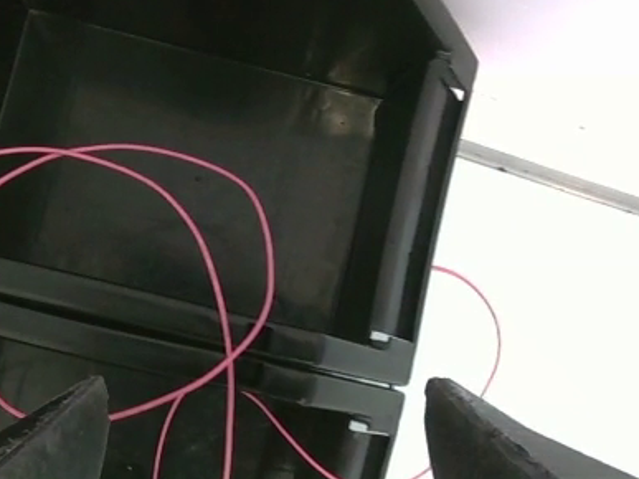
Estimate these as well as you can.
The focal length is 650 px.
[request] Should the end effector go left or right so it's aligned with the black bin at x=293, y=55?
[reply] right
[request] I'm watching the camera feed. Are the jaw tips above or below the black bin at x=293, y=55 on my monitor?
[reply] Below.
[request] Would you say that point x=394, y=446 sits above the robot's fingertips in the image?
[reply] No.
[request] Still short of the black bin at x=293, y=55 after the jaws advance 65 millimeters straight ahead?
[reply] Yes.
